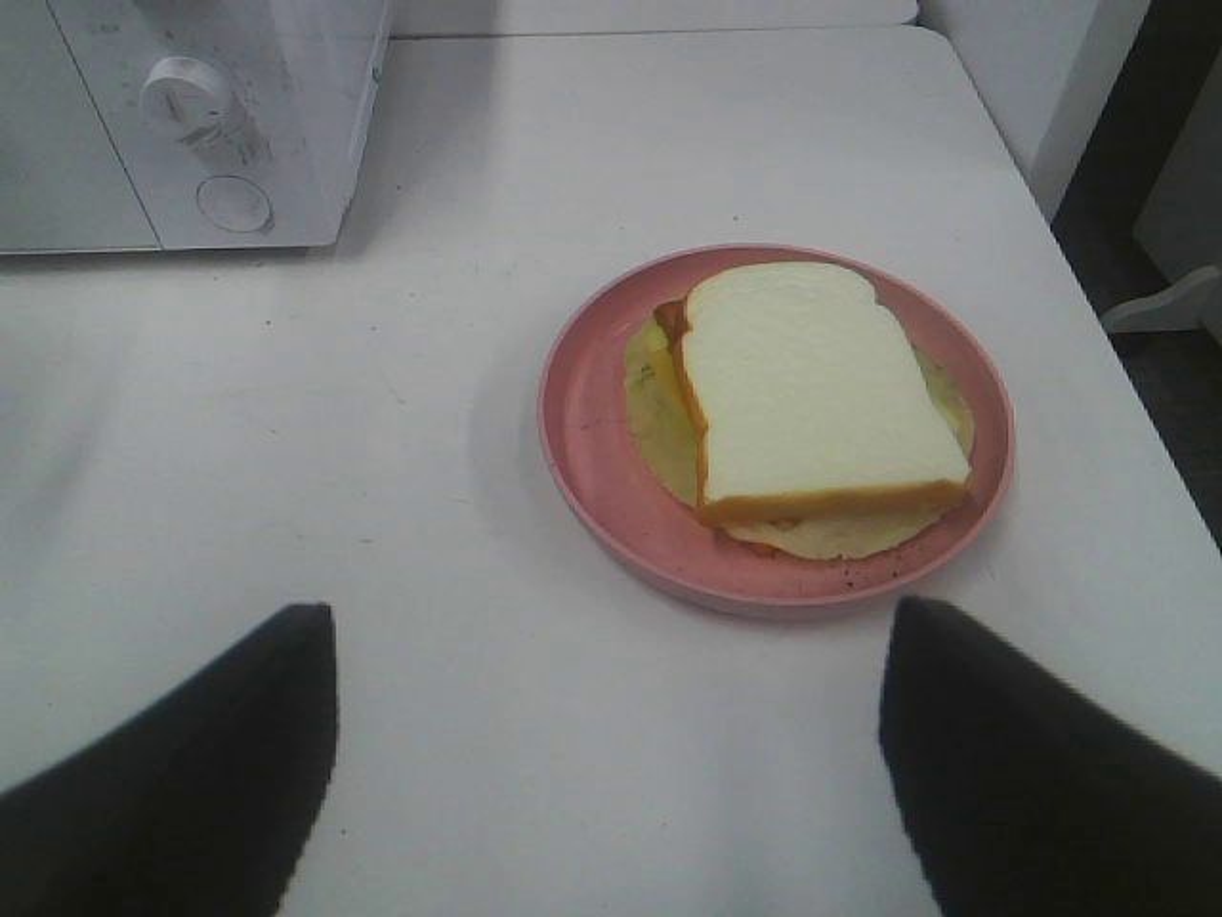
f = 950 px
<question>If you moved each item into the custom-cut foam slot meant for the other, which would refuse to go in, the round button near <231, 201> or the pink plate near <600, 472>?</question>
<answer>The pink plate</answer>
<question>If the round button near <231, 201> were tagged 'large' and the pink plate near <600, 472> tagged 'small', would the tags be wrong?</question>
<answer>Yes</answer>
